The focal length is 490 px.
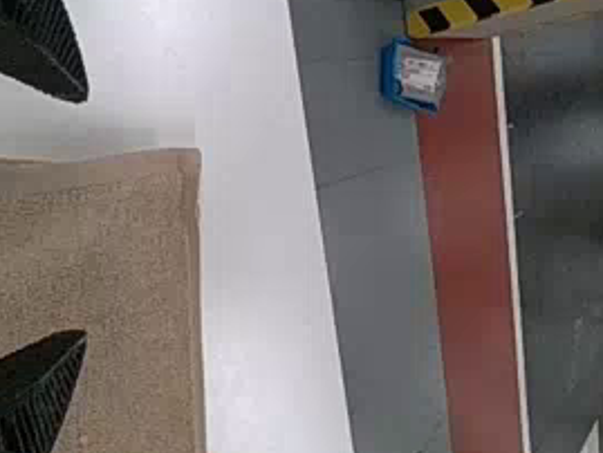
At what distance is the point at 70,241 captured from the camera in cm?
24.6

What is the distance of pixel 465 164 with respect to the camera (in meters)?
2.368

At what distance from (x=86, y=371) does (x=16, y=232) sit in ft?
0.275

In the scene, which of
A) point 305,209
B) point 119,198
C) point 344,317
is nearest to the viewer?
point 119,198

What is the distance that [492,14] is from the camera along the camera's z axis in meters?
1.775

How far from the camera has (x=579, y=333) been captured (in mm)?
3759

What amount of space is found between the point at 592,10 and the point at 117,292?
2391 millimetres

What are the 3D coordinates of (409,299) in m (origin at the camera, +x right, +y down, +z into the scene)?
(0.441, 0.301, 2.041)

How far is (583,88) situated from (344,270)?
3142 mm

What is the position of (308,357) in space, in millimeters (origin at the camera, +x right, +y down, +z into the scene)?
(5, 106, 396)

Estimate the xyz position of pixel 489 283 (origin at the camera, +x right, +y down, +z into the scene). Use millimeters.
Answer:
(969, 295, 2566)

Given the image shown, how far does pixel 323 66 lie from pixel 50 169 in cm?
149.4

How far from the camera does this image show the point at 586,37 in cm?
385.2

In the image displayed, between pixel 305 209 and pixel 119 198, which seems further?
pixel 305 209

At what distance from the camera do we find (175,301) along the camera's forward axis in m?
0.294

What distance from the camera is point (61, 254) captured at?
0.243 meters

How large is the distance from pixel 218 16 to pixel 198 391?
0.813 ft

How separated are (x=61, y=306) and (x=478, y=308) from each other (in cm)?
249.3

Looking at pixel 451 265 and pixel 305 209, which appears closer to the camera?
pixel 305 209

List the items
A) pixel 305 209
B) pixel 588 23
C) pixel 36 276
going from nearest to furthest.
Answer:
pixel 36 276, pixel 305 209, pixel 588 23

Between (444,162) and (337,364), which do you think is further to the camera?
(444,162)

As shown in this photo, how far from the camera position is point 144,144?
0.287 metres

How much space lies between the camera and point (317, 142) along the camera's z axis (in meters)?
1.608
